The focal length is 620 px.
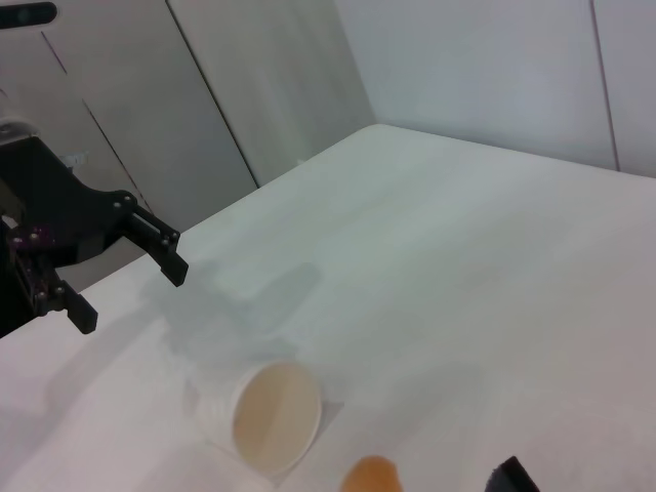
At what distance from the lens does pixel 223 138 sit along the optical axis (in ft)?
5.29

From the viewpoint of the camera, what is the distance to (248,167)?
1.67 metres

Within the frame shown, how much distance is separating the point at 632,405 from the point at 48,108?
1.40 metres

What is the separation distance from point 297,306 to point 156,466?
179mm

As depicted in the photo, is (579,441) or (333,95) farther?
(333,95)

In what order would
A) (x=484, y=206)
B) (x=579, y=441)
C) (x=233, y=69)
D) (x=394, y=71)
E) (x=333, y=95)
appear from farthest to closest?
(x=233, y=69) → (x=333, y=95) → (x=394, y=71) → (x=484, y=206) → (x=579, y=441)

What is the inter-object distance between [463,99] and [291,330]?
33.8 cm

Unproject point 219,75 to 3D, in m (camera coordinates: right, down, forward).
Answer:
(-0.270, -0.405, 1.463)

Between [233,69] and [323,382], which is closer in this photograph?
[323,382]

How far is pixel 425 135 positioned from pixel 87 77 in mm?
967

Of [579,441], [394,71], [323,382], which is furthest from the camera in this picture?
[394,71]

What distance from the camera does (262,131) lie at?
146.0 cm

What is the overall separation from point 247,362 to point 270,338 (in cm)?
2.9

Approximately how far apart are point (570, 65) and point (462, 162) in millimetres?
167

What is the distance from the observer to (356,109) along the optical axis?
3.537 feet

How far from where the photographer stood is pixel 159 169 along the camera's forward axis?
157.5cm

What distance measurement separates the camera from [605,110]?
1.774 ft

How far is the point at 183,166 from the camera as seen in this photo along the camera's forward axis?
159.7 cm

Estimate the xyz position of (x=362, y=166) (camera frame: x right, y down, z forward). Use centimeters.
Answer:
(3.4, -10.1, 77.3)

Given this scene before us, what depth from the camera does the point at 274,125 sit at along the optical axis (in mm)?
1394

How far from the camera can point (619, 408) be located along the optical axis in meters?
0.36

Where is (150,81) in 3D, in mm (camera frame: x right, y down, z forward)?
(-438, -395, 1483)

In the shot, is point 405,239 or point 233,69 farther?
point 233,69
